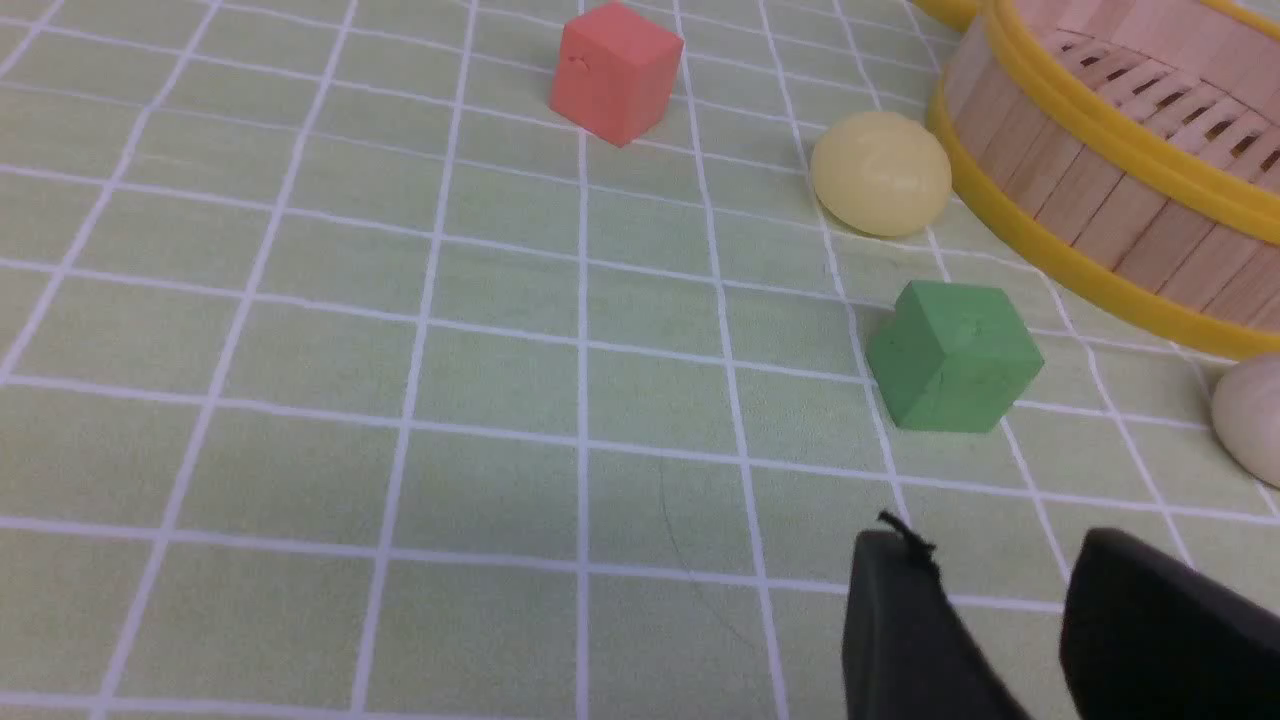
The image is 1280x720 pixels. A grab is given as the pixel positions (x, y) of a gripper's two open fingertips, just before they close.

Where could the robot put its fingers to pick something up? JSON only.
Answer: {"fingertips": [[786, 144], [945, 253]]}

